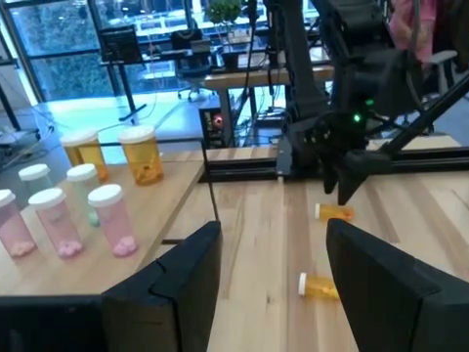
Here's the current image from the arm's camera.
If you removed whichever of the small orange bottle at (x=316, y=286) or the pink translucent pill bottle at (x=47, y=200) is further left in the image, which would remain? Answer in JSON. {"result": "the small orange bottle"}
If a vertical crop line were drawn between the small orange bottle at (x=316, y=286) and the pink translucent pill bottle at (x=47, y=200), which side, right or left, should you keep to retain the small orange bottle at (x=316, y=286)? Answer in JSON. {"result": "right"}
Discarding the one that sits higher in the picture, which of the small orange bottle at (x=316, y=286) or the pink translucent pill bottle at (x=47, y=200) is kept? Answer in JSON. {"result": "the small orange bottle"}
Would the small orange bottle at (x=316, y=286) lead if the pink translucent pill bottle at (x=47, y=200) and the small orange bottle at (x=316, y=286) got reeled in toward the camera together? Answer in JSON. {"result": "no"}
